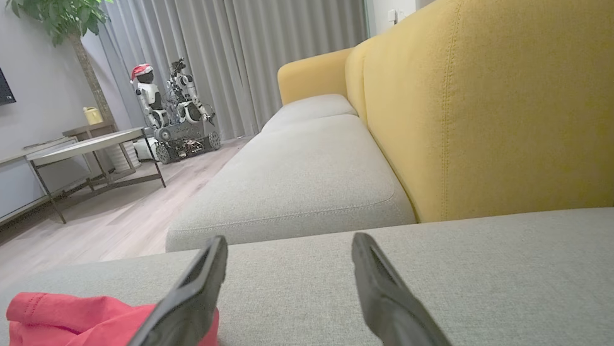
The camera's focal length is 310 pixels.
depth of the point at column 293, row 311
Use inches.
It's about 11.5 in away.
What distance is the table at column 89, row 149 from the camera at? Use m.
2.019 m.
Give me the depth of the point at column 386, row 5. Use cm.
240.0 cm from the camera.
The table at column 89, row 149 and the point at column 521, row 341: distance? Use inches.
95.8 in or so.
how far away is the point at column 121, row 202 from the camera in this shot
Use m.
Depth: 2.231 m.
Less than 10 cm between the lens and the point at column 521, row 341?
No
